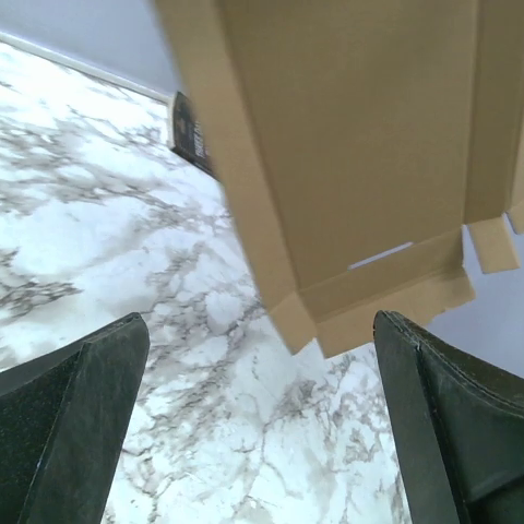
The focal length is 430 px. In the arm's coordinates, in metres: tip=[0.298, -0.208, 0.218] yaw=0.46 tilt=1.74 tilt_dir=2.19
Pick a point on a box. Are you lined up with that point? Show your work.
Box: at (350, 185)
Where the gripper would land if lowered vertically: (10, 517)
Offset right in the image ≈ 0.037 m
Offset up in the image ≈ 0.112 m
Image right, in the arm's axes = (cos(yaw), sin(yaw)) = (cos(0.46), sin(0.46)) = (0.896, 0.444)
Image up, in the arm's axes = (-sin(yaw), cos(yaw)) = (-0.444, 0.896)
Move = offset right × image right + offset up × image up = 0.037 × (0.896, 0.444) + 0.112 × (-0.444, 0.896) = (-0.017, 0.117) m
New position = tip + move = (0.298, -0.208) + (-0.017, 0.117) = (0.281, -0.091) m
Length of the move = √((-0.017)² + 0.117²) = 0.118 m
Lined up (within 0.02 m)? 0.118 ≥ 0.02, so no
